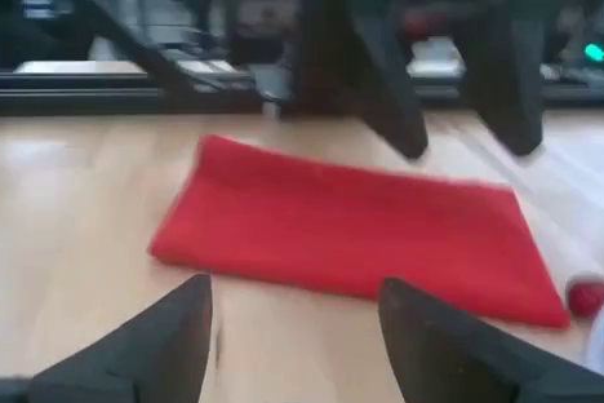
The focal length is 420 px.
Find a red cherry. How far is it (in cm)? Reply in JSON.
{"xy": [589, 289], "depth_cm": 21.9}
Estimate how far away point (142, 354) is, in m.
0.066
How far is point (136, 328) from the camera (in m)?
0.076
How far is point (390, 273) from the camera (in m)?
0.234
